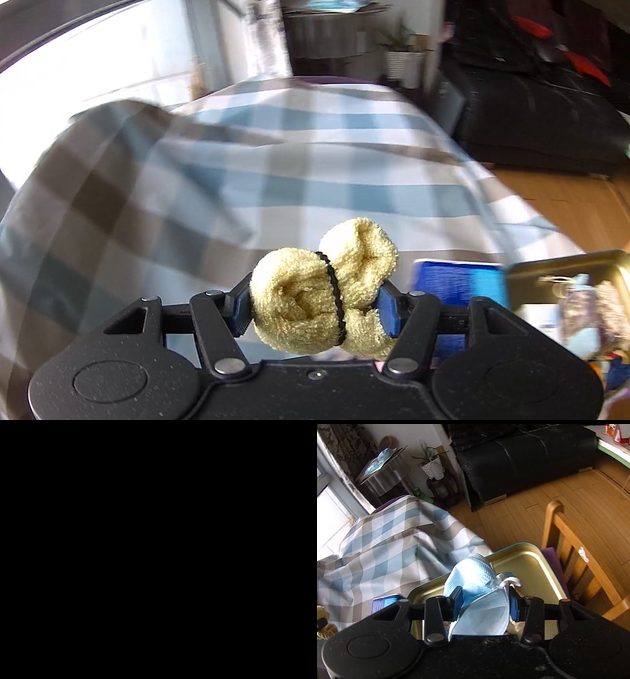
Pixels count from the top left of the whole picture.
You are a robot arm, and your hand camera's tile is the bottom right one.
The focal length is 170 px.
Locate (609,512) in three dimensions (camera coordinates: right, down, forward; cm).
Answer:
(79.0, -23.0, 71.4)

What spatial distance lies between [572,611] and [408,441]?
125.4 centimetres

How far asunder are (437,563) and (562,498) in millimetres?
875

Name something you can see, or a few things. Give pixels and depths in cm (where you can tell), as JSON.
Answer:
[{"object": "blue packet", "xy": [384, 604]}, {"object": "wooden chair", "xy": [580, 571], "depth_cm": 25.1}, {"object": "gold metal tray", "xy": [525, 558], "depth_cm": 32.3}, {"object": "black sofa", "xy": [525, 446], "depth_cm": 78.3}, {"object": "pale blue face mask", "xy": [478, 594], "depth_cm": 13.0}]

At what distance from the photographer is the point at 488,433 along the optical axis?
880 millimetres

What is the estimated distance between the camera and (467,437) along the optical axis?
88.4cm

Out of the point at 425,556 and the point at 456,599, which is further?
the point at 425,556

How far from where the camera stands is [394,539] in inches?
20.41

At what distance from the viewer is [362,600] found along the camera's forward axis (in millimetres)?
438

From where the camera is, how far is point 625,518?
0.647 metres

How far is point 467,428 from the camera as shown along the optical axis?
0.882 meters

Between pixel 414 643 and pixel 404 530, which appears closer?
pixel 414 643

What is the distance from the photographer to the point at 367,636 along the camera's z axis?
0.163ft

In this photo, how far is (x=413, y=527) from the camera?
1.729 feet

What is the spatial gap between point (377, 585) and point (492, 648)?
19.14 inches

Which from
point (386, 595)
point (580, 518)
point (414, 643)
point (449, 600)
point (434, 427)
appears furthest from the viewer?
point (434, 427)

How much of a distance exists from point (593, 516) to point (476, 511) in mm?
748

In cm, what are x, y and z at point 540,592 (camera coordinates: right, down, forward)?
(11.9, 7.4, 27.8)
